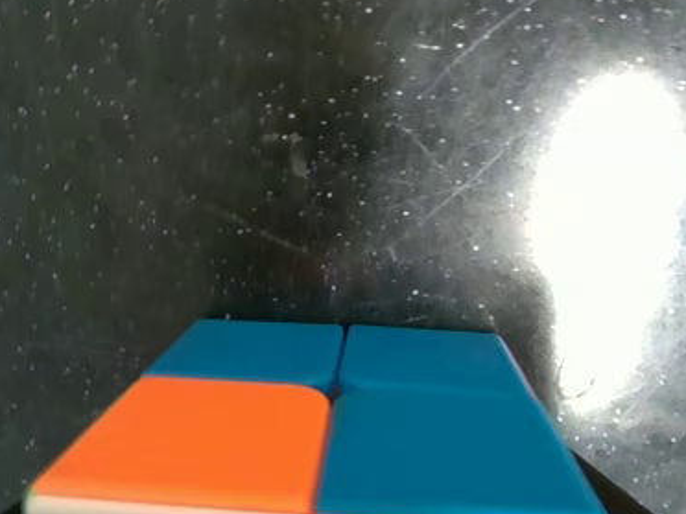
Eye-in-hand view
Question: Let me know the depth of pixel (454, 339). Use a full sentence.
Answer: In this image, the depth of pixel (454, 339) is roughly 10.0 cm.

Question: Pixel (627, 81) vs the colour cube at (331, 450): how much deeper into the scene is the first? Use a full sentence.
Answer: The offset in depth of pixel (627, 81) relative to the colour cube at (331, 450) is 2.8 cm.

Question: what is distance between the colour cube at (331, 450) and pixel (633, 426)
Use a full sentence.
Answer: The vector from the colour cube at (331, 450) to pixel (633, 426) has a length of 6.3 cm.

